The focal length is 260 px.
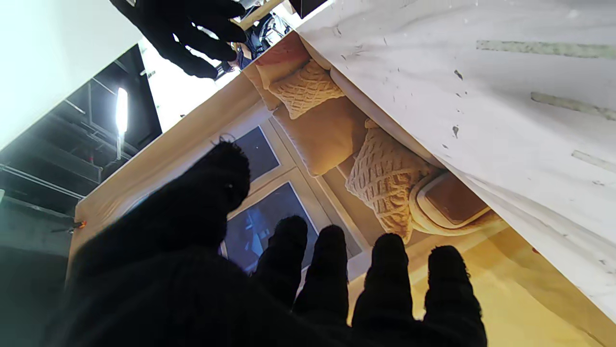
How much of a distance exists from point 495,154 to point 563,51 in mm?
153

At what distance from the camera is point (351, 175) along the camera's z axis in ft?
1.989

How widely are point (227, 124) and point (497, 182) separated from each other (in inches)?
31.68

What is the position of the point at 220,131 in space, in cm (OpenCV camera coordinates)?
(-29.8, -15.6, 91.3)

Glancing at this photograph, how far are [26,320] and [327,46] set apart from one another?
10.085 feet

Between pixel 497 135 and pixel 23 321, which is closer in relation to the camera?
pixel 497 135

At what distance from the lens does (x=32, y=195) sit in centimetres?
232.4

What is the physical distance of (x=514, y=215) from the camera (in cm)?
34.6

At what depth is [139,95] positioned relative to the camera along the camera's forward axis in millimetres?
3497

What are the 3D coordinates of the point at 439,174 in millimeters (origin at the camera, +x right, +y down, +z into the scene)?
(268, -4, 530)

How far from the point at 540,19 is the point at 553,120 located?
83mm

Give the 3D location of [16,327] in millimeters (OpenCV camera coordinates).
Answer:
(-2238, 1166, 1971)

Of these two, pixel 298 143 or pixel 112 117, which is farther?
pixel 112 117

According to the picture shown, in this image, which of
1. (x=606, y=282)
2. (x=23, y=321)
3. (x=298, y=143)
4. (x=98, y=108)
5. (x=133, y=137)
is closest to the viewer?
(x=606, y=282)

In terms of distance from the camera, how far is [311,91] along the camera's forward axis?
831 millimetres

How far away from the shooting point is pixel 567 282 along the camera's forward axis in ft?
1.208

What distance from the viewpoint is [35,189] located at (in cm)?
232.6

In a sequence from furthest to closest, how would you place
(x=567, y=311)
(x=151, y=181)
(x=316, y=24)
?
(x=151, y=181), (x=316, y=24), (x=567, y=311)

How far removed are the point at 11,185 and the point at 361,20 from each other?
316.2 cm

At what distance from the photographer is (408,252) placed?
46.8 centimetres

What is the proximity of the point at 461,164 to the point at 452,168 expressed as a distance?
41 mm

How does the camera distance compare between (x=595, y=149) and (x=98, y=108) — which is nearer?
(x=595, y=149)

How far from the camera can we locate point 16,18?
0.760m
